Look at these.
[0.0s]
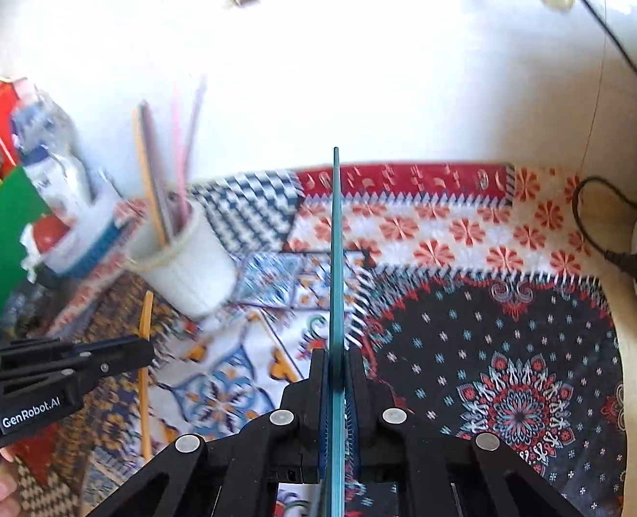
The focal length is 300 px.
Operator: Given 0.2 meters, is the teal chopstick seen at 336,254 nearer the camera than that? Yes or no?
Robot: Yes
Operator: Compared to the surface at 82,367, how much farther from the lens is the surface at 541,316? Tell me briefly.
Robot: Around 0.096 meters deeper.
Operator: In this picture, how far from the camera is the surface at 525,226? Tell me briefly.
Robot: Roughly 0.273 meters.
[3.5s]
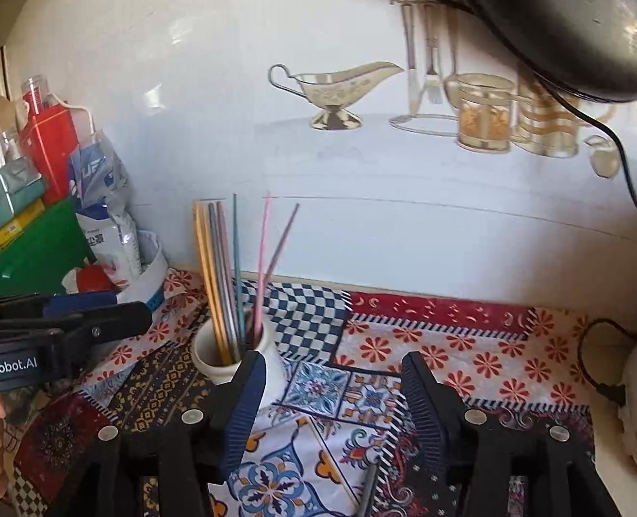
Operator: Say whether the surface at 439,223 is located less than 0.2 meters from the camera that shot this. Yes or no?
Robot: No
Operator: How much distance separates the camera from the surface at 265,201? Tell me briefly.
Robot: Around 0.375 meters.
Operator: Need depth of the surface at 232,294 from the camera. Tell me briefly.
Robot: Maybe 0.323 meters.
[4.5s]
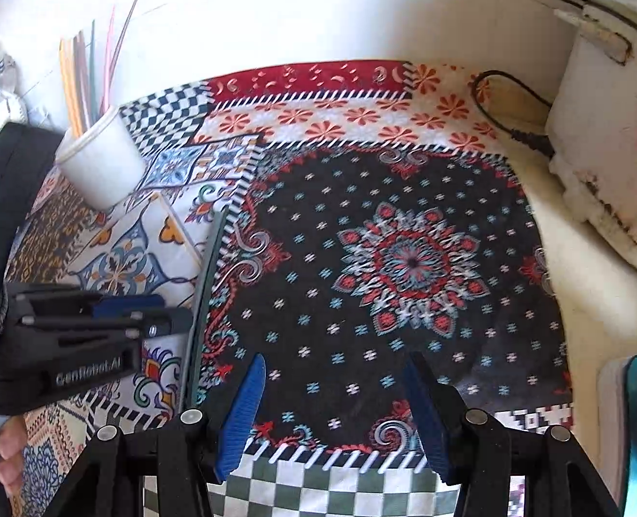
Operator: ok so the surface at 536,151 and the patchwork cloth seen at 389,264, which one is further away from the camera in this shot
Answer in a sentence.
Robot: That's the surface at 536,151.
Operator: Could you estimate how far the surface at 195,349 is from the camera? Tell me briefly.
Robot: Looks like 0.175 meters.
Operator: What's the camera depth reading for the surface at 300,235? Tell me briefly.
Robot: Looks like 0.219 meters.
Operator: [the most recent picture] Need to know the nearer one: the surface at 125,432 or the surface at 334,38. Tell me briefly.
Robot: Should be the surface at 125,432.
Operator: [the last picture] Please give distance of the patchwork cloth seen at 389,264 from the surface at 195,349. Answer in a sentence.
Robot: They're about 0.140 meters apart.
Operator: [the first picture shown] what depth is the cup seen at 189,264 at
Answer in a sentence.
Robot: I'd say 0.250 meters.
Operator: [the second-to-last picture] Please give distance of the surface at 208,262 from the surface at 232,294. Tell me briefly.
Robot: About 0.045 meters.
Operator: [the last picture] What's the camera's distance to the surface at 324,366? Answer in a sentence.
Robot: The camera is 0.166 meters from the surface at 324,366.
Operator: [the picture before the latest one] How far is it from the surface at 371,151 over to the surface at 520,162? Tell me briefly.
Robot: Best guess: 0.150 meters.
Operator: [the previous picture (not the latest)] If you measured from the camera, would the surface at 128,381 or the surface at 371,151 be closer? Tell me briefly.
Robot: Looks like the surface at 371,151.
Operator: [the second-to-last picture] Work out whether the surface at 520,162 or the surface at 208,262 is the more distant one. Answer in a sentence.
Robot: It's the surface at 208,262.
